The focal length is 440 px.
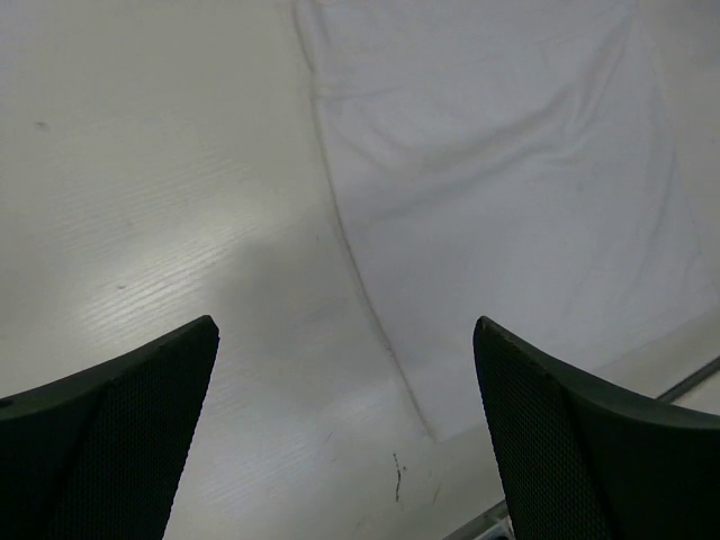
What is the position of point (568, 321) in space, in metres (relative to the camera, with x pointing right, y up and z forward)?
(0.183, -0.041, 0.386)

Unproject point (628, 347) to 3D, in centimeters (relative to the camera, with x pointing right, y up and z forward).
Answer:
(24.6, -6.7, 40.2)

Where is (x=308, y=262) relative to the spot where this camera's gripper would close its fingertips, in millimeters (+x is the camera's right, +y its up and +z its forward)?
(-32, 25, 180)

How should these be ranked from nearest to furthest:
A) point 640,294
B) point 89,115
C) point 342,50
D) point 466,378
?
point 89,115
point 342,50
point 466,378
point 640,294

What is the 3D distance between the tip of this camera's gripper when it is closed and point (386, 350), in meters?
0.20

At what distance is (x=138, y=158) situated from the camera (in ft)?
0.98

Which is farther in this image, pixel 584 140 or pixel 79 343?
pixel 584 140

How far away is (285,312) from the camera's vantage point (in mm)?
326

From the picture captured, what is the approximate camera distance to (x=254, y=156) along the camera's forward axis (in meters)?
0.32

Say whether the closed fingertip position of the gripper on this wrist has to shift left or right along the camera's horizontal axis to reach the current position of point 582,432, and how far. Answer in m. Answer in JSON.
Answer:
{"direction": "right", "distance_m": 0.044}

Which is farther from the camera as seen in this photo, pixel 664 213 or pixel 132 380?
pixel 664 213

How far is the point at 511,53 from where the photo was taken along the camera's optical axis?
360mm

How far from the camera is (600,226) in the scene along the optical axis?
1.279 feet

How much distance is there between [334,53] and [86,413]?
1.037 feet

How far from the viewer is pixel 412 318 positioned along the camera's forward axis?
350 millimetres

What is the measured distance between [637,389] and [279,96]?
1.331 feet

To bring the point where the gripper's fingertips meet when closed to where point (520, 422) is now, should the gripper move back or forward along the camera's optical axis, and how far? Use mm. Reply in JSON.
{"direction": "back", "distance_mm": 47}

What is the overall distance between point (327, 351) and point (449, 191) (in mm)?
157

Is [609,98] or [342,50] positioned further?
[609,98]

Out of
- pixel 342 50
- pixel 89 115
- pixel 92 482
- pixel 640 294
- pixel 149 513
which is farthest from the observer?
pixel 640 294

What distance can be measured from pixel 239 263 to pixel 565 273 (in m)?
0.27

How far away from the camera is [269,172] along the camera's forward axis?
1.052ft

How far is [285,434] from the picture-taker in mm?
329

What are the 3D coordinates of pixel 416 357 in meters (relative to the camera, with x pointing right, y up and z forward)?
(0.045, -0.066, 0.352)

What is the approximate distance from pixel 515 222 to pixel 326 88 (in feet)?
0.61

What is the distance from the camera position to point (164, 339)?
0.390 ft

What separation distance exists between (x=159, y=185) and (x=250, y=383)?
154 millimetres
